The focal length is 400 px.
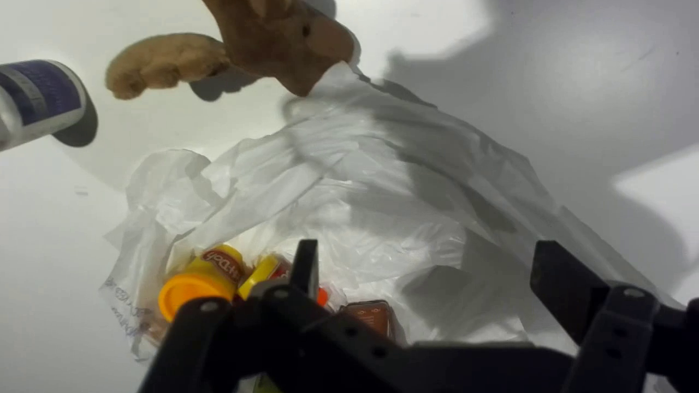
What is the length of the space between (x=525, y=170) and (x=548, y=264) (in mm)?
141

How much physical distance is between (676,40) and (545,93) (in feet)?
0.24

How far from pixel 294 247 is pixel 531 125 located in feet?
0.62

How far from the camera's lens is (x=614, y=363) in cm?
8.1

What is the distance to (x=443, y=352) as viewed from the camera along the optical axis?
0.307 feet

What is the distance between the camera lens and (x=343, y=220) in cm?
29.5

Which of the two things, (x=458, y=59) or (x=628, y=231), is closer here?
(x=458, y=59)

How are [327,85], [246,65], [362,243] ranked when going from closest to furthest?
1. [246,65]
2. [327,85]
3. [362,243]

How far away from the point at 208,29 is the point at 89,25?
0.08 metres

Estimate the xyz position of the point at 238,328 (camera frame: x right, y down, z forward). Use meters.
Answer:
(-0.031, 0.035, 0.109)

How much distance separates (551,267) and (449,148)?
4.75 inches

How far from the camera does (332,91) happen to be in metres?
0.24

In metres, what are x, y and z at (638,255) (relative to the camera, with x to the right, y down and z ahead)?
(0.210, 0.041, 0.294)

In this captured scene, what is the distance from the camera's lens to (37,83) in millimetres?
245

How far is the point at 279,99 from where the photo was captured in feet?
0.88

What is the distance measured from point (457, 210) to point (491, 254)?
5.0 centimetres

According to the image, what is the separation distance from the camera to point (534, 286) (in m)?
0.16

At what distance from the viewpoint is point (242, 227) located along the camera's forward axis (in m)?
0.28

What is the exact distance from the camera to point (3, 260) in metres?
0.36

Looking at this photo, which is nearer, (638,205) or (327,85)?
(327,85)

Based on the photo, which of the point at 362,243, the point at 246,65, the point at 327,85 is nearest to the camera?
the point at 246,65

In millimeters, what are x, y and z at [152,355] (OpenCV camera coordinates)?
(-141, 110, 283)

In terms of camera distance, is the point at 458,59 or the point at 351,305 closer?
the point at 458,59
